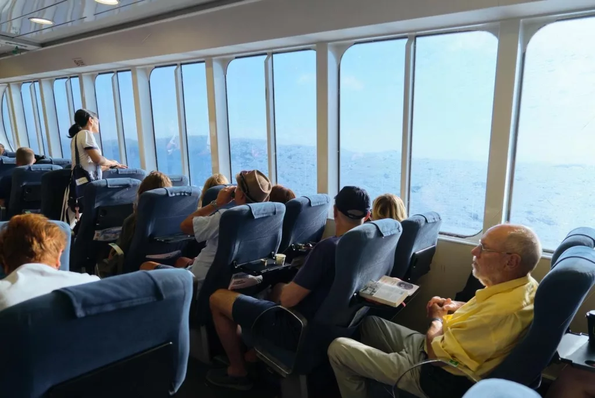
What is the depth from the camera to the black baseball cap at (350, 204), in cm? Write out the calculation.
Opposite edges: (334, 203), (371, 203)
True size parallel to the image plane ~ 19.6 cm
Size in the image = 371 - 334 = 37 px
Focal length ~ 390 px
Distance from the camera = focal length * true size / size in the image = 390 * 19.6 / 37 = 206.6 cm
